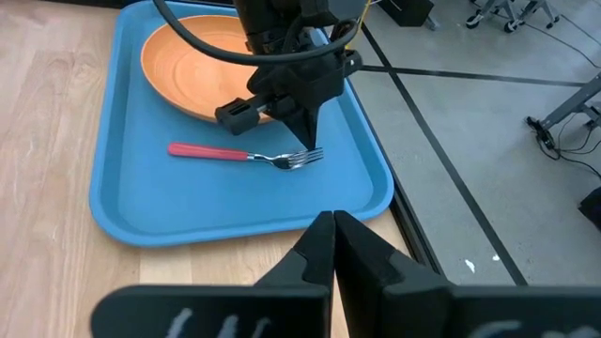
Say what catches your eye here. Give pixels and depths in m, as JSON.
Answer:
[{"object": "red-handled fork", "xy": [246, 154], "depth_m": 0.391}]

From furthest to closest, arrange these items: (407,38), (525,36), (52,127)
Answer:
(525,36), (407,38), (52,127)

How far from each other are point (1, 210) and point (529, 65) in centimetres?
370.1

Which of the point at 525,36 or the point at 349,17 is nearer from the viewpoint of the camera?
the point at 349,17

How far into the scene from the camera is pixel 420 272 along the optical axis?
2.46 inches

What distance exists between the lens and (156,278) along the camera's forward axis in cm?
28.8

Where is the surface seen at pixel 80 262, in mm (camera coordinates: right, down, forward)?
(-206, 86, 281)

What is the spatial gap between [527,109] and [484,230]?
141.4 centimetres

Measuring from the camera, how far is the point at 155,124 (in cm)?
39.1

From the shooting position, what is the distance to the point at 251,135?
41.8 centimetres

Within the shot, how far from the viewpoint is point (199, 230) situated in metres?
0.32

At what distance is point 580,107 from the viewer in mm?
2055

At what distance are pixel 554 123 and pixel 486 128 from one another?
1.761ft

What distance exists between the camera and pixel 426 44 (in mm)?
2603

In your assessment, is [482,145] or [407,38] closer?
[482,145]

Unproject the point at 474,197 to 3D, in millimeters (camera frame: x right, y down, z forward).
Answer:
(949, 149, 1660)

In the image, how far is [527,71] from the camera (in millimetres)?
2758

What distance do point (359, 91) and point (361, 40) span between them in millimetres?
655
